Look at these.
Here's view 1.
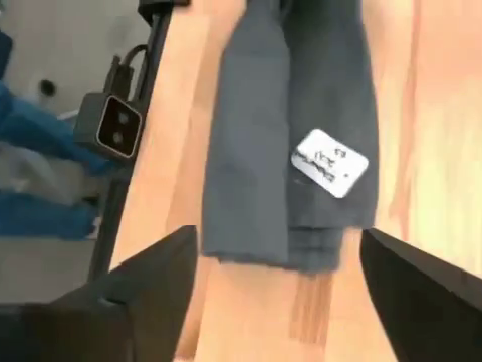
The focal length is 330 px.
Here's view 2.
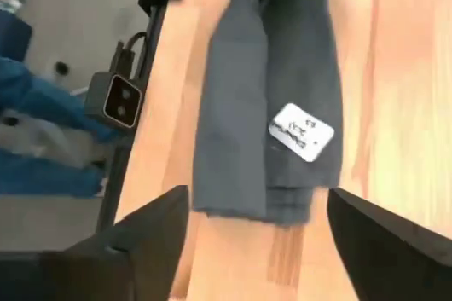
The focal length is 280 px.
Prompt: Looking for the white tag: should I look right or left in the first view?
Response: right

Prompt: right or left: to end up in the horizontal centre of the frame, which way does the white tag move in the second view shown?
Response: left

